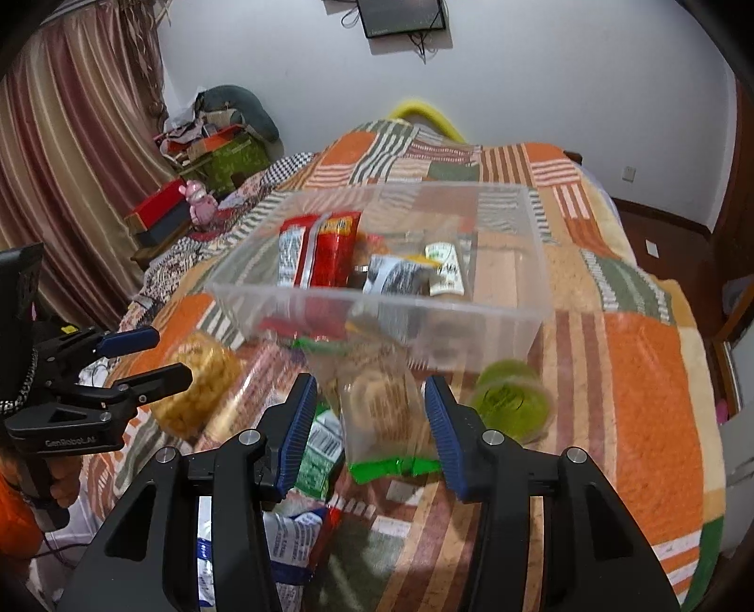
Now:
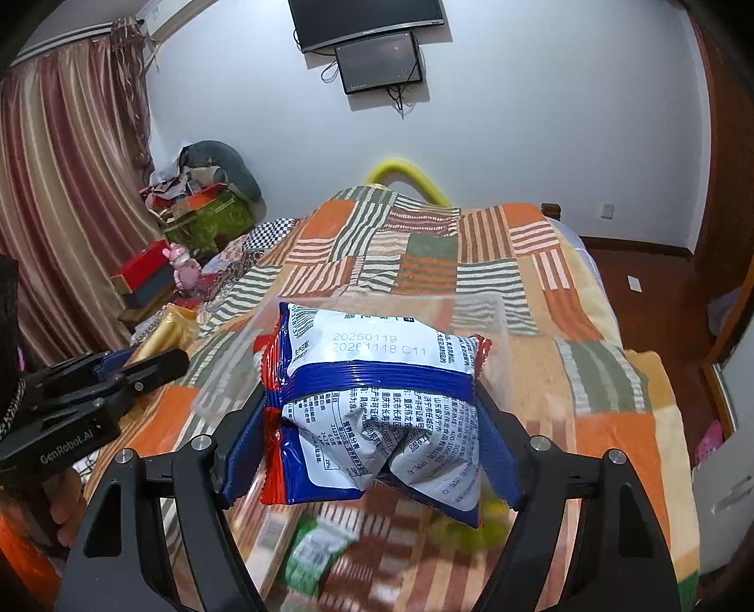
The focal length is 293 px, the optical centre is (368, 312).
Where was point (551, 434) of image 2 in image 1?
[579, 327]
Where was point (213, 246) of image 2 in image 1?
[229, 185]
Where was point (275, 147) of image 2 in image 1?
[294, 89]
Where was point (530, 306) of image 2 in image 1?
[551, 228]
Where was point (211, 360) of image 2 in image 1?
[226, 268]
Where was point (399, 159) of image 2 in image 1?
[420, 102]
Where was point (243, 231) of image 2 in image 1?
[261, 168]
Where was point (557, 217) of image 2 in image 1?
[579, 162]
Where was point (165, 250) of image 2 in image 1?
[181, 187]
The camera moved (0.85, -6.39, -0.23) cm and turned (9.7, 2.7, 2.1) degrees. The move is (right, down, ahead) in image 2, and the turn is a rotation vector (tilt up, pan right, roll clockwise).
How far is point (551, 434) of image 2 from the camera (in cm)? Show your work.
In image 1: (579, 327)
Lens distortion: too large to triangulate
Depth ≈ 19.1 cm
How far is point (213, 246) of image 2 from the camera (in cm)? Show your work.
In image 1: (229, 185)
Lens distortion: too large to triangulate
Depth ≈ 145.8 cm
